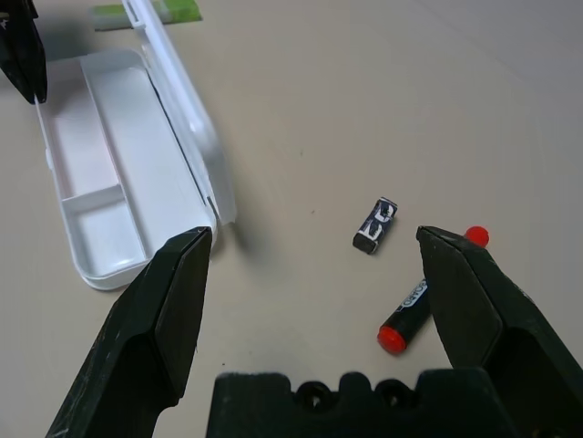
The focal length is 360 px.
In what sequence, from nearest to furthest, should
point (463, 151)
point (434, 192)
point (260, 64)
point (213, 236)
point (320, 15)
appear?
point (213, 236) < point (434, 192) < point (463, 151) < point (260, 64) < point (320, 15)

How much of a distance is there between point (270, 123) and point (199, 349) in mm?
197

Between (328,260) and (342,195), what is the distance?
0.059 meters

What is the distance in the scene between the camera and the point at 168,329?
8.3 centimetres

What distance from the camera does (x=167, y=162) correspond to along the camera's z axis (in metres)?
0.269

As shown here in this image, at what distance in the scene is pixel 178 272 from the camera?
0.091 m

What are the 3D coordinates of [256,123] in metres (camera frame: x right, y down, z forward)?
(-0.026, -0.082, 0.313)

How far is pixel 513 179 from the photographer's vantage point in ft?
1.024

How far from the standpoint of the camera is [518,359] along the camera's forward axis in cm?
7.3

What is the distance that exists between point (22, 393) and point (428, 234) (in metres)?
0.204

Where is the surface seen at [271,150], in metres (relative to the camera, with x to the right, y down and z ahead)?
(-0.012, -0.056, 0.297)

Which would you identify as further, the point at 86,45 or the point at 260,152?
the point at 86,45

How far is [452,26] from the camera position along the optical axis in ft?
1.536

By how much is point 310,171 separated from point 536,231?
0.184 metres

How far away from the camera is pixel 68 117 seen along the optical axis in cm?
28.3

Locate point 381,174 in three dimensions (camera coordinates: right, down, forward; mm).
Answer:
(78, -36, 296)

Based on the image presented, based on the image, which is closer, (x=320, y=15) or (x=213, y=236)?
(x=213, y=236)

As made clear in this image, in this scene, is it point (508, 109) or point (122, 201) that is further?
point (508, 109)

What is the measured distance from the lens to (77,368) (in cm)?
18.6

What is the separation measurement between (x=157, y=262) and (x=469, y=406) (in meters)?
0.075

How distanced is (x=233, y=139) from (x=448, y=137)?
0.199m

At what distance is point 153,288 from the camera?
0.085 m

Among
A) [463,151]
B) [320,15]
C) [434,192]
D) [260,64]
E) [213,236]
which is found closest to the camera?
[213,236]
